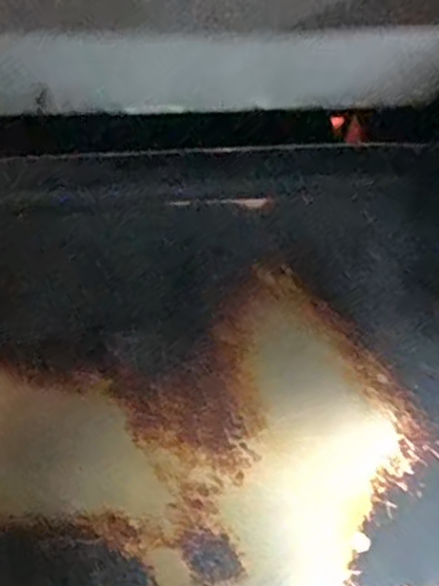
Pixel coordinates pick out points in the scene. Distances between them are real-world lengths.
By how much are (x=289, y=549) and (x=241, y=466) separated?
51mm

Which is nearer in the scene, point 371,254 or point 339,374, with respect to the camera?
point 339,374

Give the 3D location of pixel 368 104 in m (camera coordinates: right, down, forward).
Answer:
(0.099, -0.126, 0.483)

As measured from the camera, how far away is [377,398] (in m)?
0.404

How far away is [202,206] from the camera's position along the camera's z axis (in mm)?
470

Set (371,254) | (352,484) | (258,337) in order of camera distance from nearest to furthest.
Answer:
(352,484)
(258,337)
(371,254)

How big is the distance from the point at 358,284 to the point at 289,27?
0.537 ft

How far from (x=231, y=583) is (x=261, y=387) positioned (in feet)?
0.367

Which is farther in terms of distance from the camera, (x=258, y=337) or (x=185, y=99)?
(x=185, y=99)

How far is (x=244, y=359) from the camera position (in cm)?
41.0

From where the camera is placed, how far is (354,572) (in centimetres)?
35.4

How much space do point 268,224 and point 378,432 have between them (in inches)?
5.99

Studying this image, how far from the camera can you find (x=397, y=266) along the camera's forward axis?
1.507 feet

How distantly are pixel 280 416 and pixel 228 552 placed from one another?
0.273ft

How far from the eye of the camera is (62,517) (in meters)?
0.353

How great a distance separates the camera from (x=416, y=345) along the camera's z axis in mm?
427

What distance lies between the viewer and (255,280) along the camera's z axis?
0.438m

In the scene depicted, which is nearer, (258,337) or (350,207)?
(258,337)

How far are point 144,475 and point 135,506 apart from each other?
18 mm

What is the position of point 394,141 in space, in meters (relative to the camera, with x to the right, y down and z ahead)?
(0.120, -0.104, 0.495)

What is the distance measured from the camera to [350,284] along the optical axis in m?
0.446

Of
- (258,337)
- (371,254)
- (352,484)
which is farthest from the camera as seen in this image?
(371,254)

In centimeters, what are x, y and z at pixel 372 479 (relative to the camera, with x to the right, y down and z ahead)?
(8.5, 10.4, 37.8)
